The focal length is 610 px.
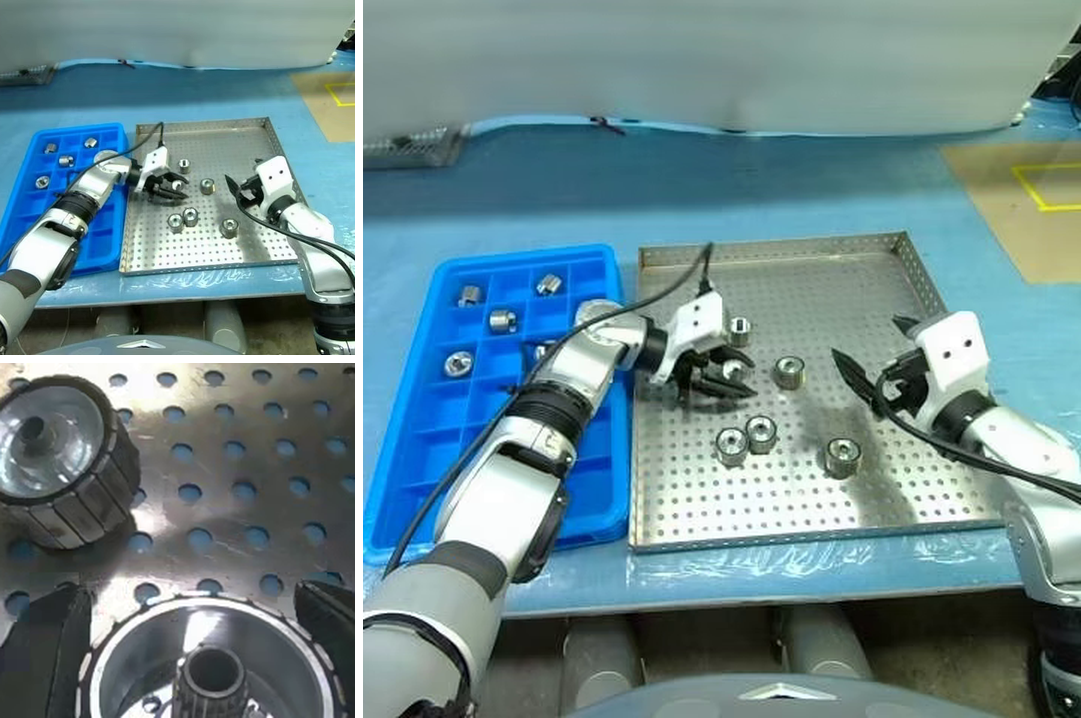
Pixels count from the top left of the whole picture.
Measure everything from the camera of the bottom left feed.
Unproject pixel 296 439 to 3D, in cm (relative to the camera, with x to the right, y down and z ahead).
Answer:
(3.4, -2.9, 18.0)

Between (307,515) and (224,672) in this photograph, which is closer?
(224,672)

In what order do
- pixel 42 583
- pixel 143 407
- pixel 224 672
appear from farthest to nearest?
1. pixel 143 407
2. pixel 42 583
3. pixel 224 672

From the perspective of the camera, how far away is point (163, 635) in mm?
94

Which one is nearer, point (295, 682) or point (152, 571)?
point (295, 682)

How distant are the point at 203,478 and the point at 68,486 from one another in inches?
1.94

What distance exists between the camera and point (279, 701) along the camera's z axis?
0.090 metres

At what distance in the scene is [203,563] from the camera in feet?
0.500

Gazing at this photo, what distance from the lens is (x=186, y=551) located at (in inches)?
6.07

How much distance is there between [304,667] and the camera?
0.088m

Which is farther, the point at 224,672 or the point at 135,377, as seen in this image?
the point at 135,377

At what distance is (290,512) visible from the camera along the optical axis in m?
0.164

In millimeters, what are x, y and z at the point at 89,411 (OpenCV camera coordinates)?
(-20, -29, 138)

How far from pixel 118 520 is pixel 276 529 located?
43mm

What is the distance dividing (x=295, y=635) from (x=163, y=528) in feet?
0.237

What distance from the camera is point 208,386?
0.625 feet

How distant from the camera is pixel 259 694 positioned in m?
0.091

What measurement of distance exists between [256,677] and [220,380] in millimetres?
122

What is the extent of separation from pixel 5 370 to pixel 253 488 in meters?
0.085

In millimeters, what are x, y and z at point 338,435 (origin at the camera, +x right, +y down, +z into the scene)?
(47, -31, 183)

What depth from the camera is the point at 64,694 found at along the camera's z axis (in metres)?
0.080

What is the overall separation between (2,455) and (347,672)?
8.9cm

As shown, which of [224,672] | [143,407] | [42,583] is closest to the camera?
[224,672]
